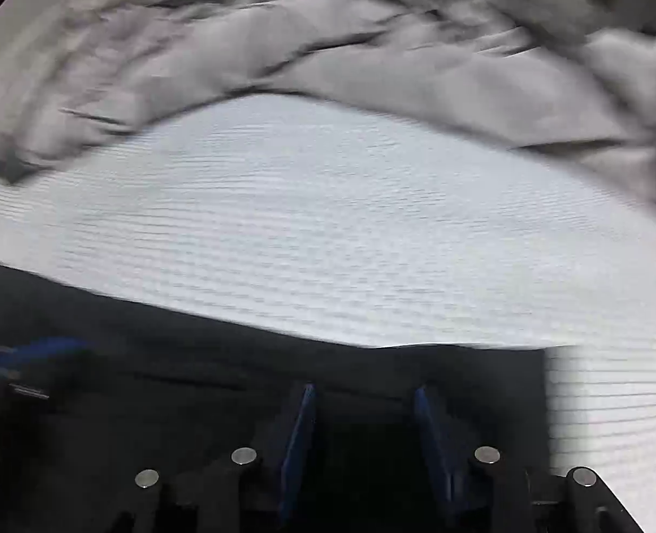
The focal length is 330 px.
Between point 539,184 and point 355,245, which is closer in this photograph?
point 355,245

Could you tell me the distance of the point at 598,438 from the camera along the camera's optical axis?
102 millimetres

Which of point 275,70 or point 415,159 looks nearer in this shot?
point 415,159

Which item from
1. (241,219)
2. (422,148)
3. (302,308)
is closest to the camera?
(302,308)

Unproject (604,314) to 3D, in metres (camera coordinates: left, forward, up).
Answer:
(-0.175, 0.155, -0.024)

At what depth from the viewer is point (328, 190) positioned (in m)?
0.24

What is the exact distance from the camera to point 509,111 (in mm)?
329

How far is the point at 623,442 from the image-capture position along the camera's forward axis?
97 millimetres

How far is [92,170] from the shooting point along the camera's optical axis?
302mm

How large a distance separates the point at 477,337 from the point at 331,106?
1.067 feet

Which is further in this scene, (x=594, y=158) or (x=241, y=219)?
(x=594, y=158)

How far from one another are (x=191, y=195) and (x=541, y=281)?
0.836 feet

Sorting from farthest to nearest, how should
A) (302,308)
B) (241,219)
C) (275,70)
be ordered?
(275,70) > (241,219) > (302,308)

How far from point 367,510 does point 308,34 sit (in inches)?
20.39

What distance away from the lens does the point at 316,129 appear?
317 mm

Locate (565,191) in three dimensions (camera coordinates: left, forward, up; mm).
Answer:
(-228, 259, 82)

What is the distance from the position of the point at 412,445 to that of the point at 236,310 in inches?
4.04

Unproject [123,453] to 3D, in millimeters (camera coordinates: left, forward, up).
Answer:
(86, 100, -71)

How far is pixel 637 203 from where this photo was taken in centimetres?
26.7

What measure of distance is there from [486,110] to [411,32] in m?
0.17

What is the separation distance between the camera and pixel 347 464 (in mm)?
105

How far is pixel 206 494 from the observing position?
2.22 inches

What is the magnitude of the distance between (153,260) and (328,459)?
0.518ft
